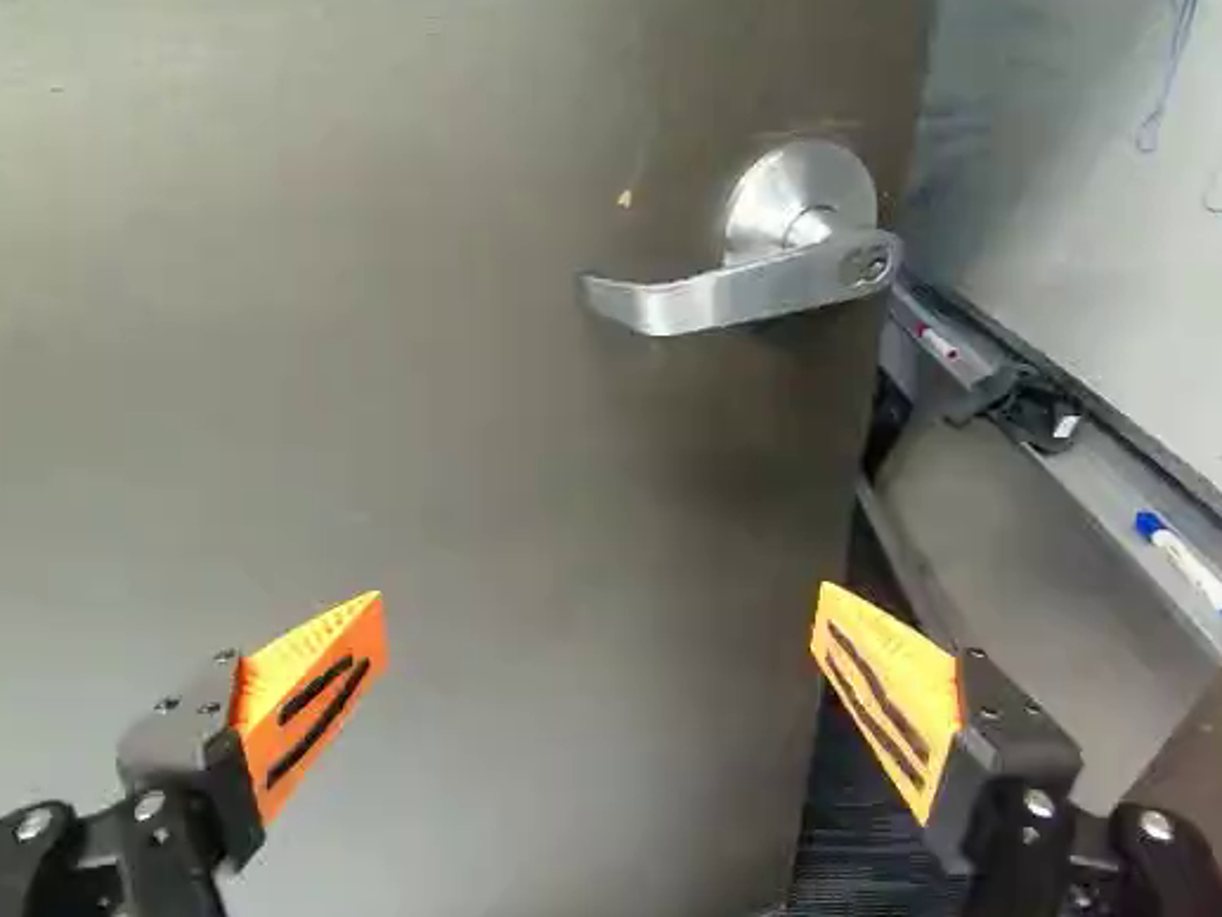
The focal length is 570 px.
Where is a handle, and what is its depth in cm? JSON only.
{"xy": [809, 249], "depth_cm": 23.5}
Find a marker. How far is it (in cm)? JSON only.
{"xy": [1149, 525], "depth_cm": 50.8}
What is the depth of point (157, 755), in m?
0.106
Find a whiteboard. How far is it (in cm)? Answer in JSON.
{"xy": [1119, 194], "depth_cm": 56.6}
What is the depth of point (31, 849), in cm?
9.5
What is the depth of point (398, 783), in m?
0.442
